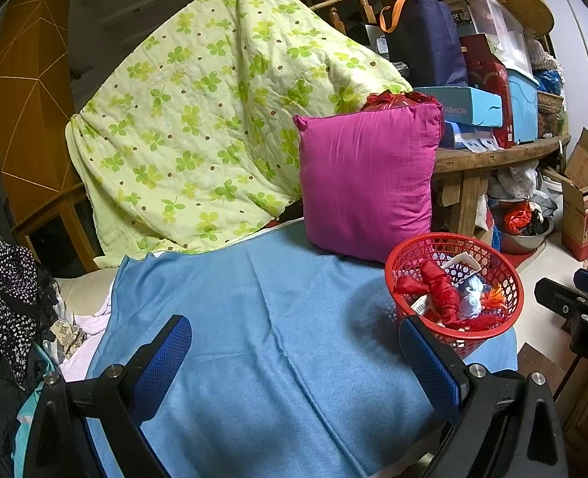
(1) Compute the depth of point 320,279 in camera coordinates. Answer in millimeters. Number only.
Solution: 587
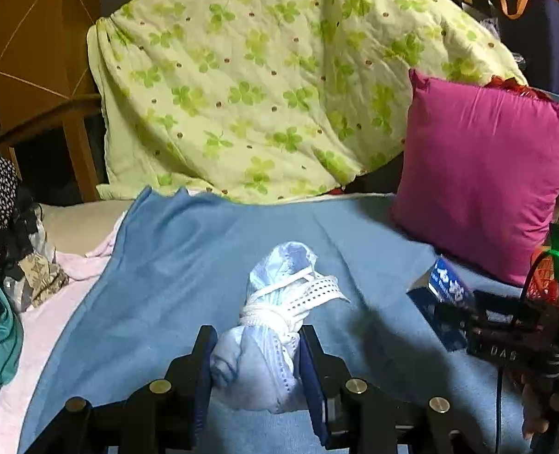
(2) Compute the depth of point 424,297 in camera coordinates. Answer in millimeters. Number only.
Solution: 244
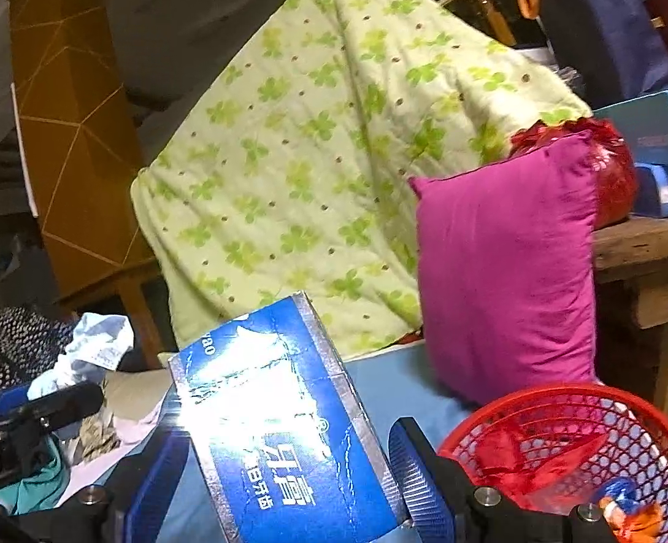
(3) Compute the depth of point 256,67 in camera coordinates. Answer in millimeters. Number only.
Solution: 1216
